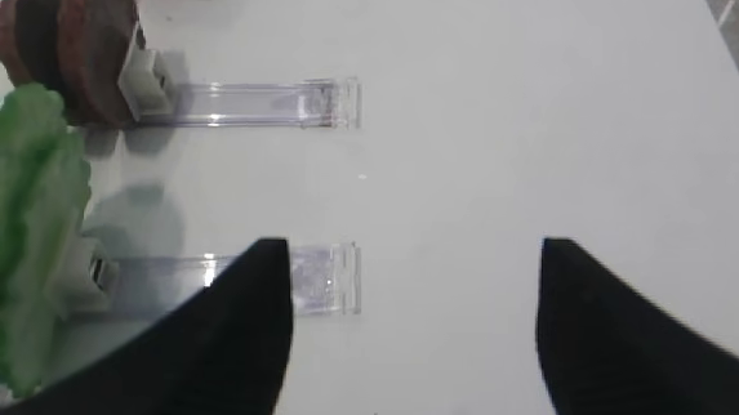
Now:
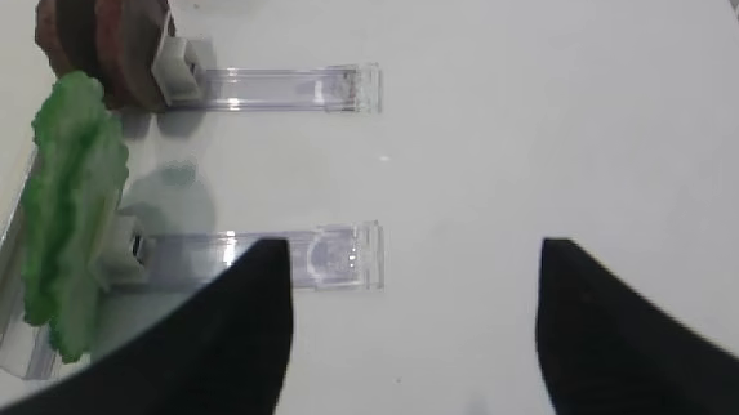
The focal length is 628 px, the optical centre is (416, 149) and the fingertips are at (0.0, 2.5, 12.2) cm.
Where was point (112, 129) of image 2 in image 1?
[73, 145]
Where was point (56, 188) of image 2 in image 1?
[6, 208]
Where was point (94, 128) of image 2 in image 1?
[52, 143]
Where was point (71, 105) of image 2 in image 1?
[26, 117]
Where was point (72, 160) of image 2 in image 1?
[26, 177]
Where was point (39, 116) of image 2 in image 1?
out of view
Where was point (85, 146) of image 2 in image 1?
[41, 162]
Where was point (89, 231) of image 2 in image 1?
[45, 255]
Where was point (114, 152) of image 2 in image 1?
[74, 170]
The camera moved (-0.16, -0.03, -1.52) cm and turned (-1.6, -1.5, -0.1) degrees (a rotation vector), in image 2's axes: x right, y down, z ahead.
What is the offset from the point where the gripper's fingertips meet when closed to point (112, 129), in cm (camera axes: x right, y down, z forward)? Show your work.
In image 1: (73, 145)
Lens distortion: small
Corrected for the turn = (73, 145) rotated by (1.6, 1.5, 0.1) degrees = (94, 127)
Shift in x = 94 - 112 = -18 px
Pixels from centre = 94 - 416 = -322 px
Depth = (focal length * move right - pixels from centre * move ahead) / shift = (628 * (-0.16) - (-322) * (-1.52)) / (-18) = (-100.48 - 489.44) / (-18) = -589.92 / (-18) = 32.8 cm
Right of the camera = (x - centre x) * depth / focal length = (112 - 416) * 32.8 / 628 = -15.9 cm
Down from the camera = (y - centre y) * depth / focal length = (129 - 149) * 32.8 / 628 = -1.0 cm
Offset = (right, down, depth) - fingertips = (-15.9, -1.0, 32.8) - (0.0, 2.5, 12.2) = (-15.9, -3.5, 20.6) cm
Would closing now pinch that exact spot? no
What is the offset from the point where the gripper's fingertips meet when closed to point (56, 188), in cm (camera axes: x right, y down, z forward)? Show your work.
In image 1: (6, 208)
Lens distortion: small
Corrected for the turn = (6, 208) rotated by (1.6, 1.5, 0.1) degrees = (30, 189)
Shift in x = 30 - 56 = -26 px
Pixels from centre = 30 - 416 = -386 px
Depth = (focal length * move right - pixels from centre * move ahead) / shift = (628 * (-0.16) - (-386) * (-1.52)) / (-26) = (-100.48 - 586.72) / (-26) = -687.2 / (-26) = 26.4 cm
Right of the camera = (x - centre x) * depth / focal length = (56 - 416) * 26.4 / 628 = -15.1 cm
Down from the camera = (y - centre y) * depth / focal length = (188 - 149) * 26.4 / 628 = 1.6 cm
Offset = (right, down, depth) - fingertips = (-15.1, 1.6, 26.4) - (0.0, 2.5, 12.2) = (-15.1, -0.9, 14.2) cm
Would closing now pinch that exact spot? no
